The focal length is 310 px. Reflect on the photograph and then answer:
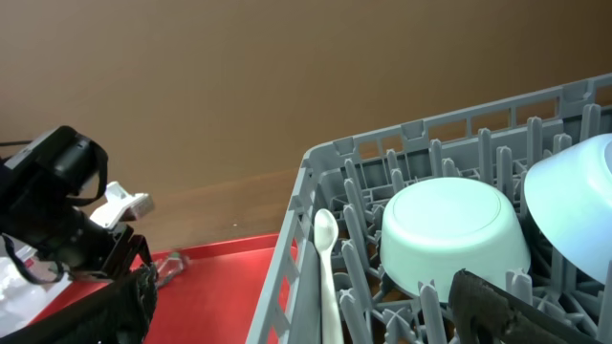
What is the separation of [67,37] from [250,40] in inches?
15.23

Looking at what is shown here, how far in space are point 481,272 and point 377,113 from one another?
0.408 metres

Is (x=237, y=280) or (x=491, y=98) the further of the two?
(x=491, y=98)

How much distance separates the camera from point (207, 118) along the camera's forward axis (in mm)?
652

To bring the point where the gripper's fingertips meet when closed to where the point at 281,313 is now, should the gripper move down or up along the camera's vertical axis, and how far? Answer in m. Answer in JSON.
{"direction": "down", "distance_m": 0.069}

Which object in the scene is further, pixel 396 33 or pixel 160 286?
pixel 396 33

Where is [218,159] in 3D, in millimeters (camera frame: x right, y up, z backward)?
(-189, 26, -695)

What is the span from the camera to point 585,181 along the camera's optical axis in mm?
204

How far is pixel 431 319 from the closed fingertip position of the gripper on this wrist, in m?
0.156

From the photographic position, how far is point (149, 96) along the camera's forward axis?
0.652 metres

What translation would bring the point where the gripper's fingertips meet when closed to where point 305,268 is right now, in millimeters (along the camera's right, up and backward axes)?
(2, -57, -198)

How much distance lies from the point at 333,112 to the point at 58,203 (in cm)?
44.2

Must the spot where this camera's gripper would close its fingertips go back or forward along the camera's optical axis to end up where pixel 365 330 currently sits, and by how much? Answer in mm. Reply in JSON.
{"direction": "forward", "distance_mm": 131}

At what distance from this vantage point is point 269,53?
0.565 meters

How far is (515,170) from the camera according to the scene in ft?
1.262

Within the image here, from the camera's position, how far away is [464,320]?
0.286 feet

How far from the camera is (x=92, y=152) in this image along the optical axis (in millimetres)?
358

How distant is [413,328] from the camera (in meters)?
0.256

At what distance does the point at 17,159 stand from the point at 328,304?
34.0 cm

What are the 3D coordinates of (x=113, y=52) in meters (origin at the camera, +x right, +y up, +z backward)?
(-0.382, 0.239, -0.618)

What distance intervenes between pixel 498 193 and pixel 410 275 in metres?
0.096

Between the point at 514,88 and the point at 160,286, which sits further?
the point at 514,88

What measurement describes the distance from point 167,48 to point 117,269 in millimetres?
426

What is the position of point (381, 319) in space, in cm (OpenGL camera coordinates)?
(6.8, -13.0, -27.0)

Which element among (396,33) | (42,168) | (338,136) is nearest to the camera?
(42,168)

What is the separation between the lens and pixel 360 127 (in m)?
0.601

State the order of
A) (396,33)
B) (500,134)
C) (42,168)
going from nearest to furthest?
(42,168), (500,134), (396,33)
